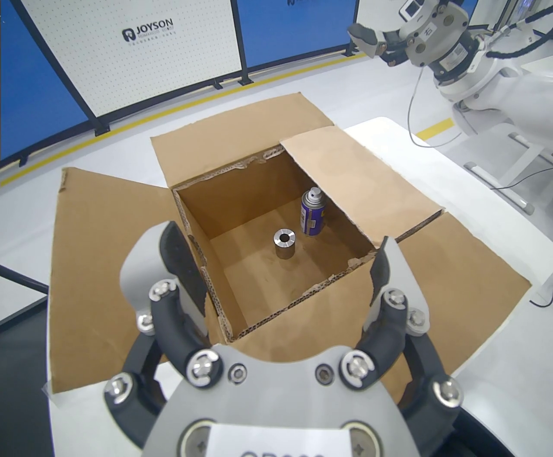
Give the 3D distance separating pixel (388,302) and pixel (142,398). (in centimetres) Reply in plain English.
Around 9.3 centimeters, point to point.

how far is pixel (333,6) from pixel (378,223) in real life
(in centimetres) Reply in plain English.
Estimated: 293.5 centimeters.

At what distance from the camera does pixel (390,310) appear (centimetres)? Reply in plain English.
Its depth is about 8.0 centimeters.

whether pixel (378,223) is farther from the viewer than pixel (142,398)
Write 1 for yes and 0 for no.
1

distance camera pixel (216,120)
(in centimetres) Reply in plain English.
It's 36.7 centimeters away.

